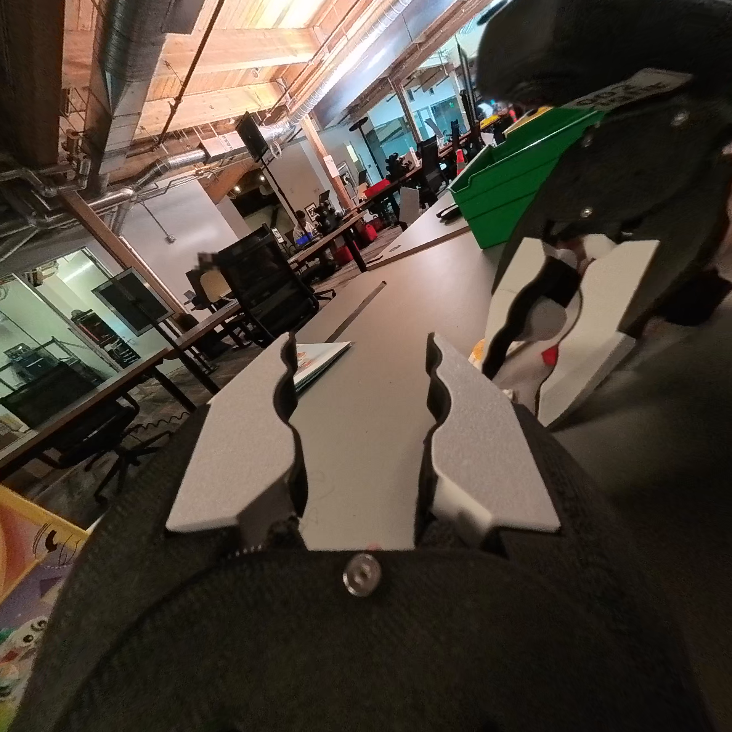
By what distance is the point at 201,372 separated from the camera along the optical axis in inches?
86.79

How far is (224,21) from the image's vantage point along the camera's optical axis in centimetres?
397.2

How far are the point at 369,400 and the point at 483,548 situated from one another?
226 millimetres

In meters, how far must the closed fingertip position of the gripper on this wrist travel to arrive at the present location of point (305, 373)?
0.253

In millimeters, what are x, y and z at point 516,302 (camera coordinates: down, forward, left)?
(-39, 191, -94)

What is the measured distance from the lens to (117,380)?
1724mm

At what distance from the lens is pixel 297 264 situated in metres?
2.675

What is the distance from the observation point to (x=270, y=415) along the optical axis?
87mm

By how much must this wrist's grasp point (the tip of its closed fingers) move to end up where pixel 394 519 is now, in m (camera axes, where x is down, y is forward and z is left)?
(0.103, 0.025, -0.016)

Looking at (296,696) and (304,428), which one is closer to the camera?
(296,696)

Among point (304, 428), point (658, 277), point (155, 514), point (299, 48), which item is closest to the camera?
point (155, 514)

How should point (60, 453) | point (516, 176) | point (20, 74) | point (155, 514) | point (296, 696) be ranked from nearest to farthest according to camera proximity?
point (296, 696) < point (155, 514) < point (516, 176) < point (60, 453) < point (20, 74)

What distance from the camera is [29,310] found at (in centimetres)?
446.4

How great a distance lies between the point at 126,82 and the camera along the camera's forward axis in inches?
106.04

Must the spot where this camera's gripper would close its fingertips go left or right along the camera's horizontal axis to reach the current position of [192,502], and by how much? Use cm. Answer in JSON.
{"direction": "left", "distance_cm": 3.7}

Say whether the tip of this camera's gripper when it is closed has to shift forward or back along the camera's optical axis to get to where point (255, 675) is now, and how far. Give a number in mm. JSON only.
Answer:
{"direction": "back", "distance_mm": 112}

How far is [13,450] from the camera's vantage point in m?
1.451

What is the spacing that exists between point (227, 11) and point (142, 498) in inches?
239.05

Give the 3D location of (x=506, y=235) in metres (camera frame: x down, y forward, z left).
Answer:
(-0.182, 0.427, -0.195)

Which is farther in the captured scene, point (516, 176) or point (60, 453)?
point (60, 453)

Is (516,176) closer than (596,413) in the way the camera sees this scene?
No

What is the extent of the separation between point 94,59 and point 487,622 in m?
4.324

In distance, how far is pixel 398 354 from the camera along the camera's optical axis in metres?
0.333

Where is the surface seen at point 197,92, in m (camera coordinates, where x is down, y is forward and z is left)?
(-4.306, 4.827, 2.652)

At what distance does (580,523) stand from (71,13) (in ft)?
16.270

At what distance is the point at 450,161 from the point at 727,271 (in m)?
5.493

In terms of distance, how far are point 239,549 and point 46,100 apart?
15.258 feet
